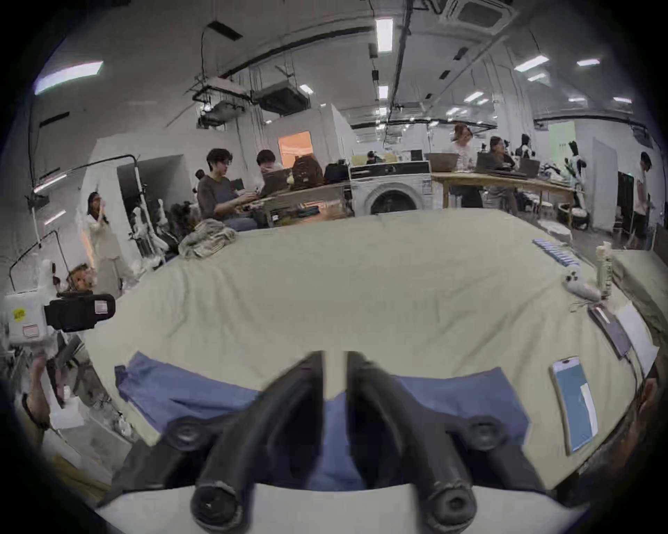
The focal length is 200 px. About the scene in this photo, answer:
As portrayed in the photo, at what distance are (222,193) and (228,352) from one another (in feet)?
5.904

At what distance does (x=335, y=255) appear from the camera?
61.2cm

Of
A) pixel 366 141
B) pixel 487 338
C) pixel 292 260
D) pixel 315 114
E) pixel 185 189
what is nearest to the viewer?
pixel 487 338

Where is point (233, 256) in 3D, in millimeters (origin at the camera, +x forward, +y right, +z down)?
(773, -429, -45)

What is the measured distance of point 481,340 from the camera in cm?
23.6

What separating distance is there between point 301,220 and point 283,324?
171.0 centimetres

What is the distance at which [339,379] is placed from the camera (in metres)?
0.239

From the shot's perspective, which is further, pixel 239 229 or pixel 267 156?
pixel 267 156

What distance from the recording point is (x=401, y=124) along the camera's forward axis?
6.030 meters

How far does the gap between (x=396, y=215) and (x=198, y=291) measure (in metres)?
0.927

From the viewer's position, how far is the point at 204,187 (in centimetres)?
144.5

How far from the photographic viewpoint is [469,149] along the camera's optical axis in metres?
1.646

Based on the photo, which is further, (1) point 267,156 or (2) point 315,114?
(2) point 315,114

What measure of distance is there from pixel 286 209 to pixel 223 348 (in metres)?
1.993

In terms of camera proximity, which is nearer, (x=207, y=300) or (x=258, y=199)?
(x=207, y=300)

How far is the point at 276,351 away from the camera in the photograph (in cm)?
29.9

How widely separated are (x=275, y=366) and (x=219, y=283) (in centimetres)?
40.9

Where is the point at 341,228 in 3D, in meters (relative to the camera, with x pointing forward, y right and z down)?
(0.882, 0.033, -0.173)

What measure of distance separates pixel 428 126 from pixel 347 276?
845.8 cm

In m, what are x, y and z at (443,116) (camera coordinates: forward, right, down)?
(5.434, 4.248, -5.855)

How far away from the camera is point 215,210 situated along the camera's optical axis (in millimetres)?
1518

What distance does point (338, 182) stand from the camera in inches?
58.31

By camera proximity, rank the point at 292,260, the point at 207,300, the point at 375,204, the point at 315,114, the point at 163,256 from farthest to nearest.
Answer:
1. the point at 315,114
2. the point at 163,256
3. the point at 375,204
4. the point at 292,260
5. the point at 207,300
